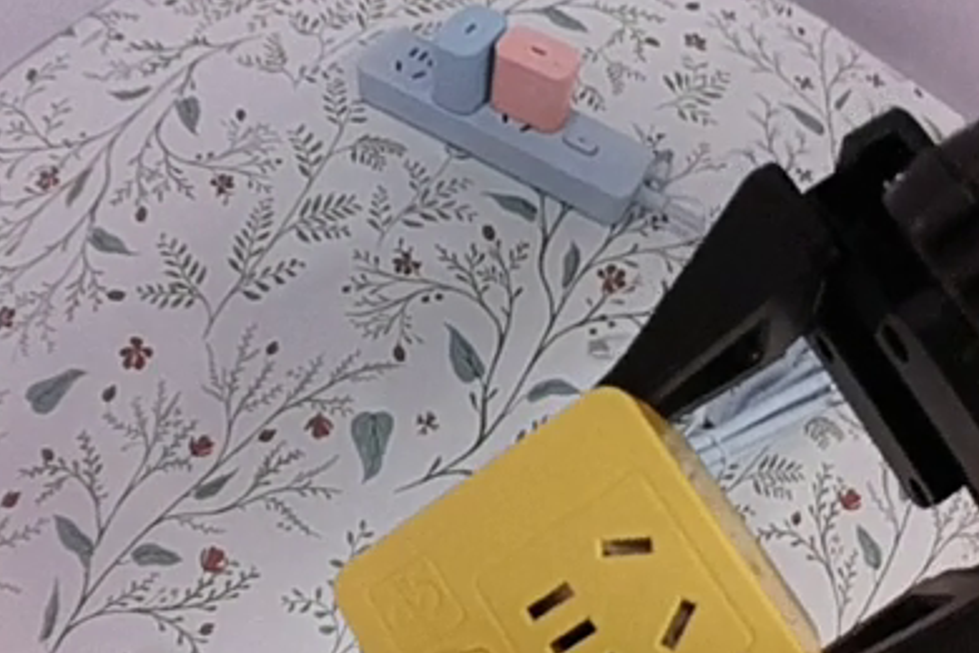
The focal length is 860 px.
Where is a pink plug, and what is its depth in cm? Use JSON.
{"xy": [535, 66], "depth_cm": 41.3}
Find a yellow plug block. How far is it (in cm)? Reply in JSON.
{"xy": [586, 641], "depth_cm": 12.0}
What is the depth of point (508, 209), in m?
0.453
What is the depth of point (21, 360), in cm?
35.6
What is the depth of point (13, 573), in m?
0.309
